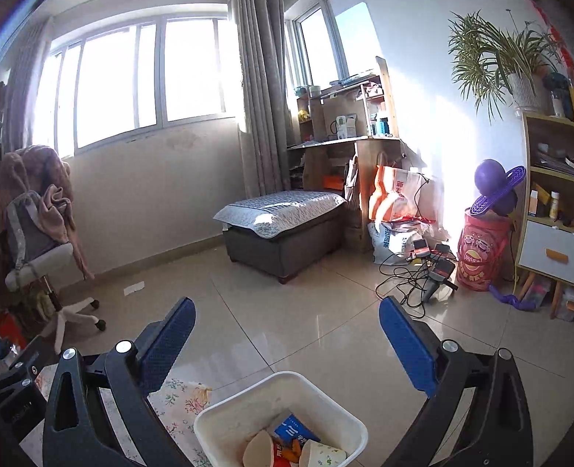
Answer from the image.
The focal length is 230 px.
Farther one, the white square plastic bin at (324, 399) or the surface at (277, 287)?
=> The surface at (277, 287).
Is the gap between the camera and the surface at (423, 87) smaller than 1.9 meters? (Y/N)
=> Y.
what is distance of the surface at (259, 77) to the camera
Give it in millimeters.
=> 1453 millimeters.
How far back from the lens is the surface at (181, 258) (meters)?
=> 1.681 meters.
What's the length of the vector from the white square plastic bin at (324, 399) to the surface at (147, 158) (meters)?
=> 1.810 meters.
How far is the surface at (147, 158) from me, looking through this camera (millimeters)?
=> 1429 millimeters.
